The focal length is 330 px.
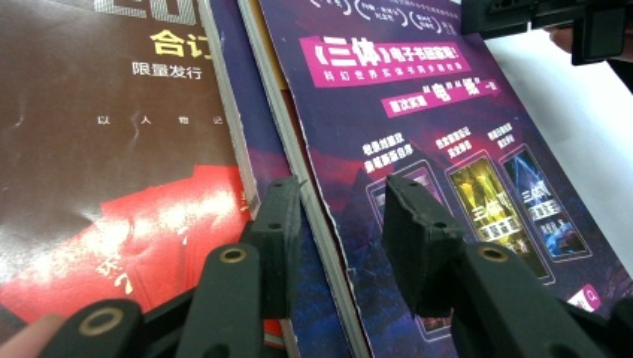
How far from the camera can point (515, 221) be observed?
0.158 meters

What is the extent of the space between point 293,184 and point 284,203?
11mm

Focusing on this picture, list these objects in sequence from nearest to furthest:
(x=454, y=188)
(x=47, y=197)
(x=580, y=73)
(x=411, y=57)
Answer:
(x=47, y=197) < (x=454, y=188) < (x=411, y=57) < (x=580, y=73)

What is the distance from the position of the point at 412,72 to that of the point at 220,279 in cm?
15.1

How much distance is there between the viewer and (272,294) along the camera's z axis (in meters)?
0.072

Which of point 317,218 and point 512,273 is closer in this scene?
point 512,273

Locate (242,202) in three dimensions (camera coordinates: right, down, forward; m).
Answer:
(-0.027, 0.009, 0.119)

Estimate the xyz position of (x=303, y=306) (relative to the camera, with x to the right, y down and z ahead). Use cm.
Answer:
(-0.3, 3.5, 9.0)

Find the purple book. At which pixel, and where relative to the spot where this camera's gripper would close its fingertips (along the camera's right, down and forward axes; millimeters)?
(418,140), offset (36, -25, 32)

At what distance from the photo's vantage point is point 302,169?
9.9 centimetres

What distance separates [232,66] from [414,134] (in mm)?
83

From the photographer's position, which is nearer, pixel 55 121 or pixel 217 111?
pixel 55 121

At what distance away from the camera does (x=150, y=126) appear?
11.6 centimetres

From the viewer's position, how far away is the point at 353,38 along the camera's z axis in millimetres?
158

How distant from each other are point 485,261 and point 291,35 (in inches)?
4.11

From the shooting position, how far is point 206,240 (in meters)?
0.109

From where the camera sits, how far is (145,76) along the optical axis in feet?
0.404

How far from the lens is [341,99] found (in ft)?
0.414
